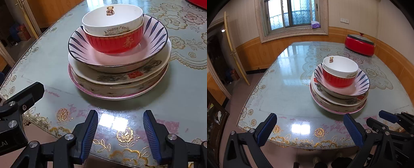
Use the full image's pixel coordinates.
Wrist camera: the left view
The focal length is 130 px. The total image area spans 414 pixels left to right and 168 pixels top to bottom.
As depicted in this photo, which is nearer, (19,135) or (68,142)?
(68,142)

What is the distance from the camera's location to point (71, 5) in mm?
1618

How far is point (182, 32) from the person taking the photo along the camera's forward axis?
0.284 meters

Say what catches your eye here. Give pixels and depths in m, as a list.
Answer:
- wide bowl (155,29): 0.206 m
- white plate (102,78): 0.175 m
- white bowl (111,19): 0.221 m
- red bowl (115,43): 0.176 m
- pink-rimmed plate (114,97): 0.177 m

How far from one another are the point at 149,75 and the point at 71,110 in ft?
0.471

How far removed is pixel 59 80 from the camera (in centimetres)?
26.4

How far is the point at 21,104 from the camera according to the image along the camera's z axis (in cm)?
12.0

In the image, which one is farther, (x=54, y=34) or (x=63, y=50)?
(x=54, y=34)

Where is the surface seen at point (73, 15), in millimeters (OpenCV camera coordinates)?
(-141, -301, 487)

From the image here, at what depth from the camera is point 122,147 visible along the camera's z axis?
0.160 metres

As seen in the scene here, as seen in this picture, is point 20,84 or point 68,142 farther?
point 20,84

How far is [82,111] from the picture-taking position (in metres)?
0.210

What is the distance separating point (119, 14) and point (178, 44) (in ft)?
0.540

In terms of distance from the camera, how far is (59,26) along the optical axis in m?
0.448

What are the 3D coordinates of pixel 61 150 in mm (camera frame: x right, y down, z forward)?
(-27, 41, 67)

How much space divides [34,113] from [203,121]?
315mm

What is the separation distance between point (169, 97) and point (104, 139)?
0.125 m

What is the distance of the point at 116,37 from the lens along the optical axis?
16.7 cm
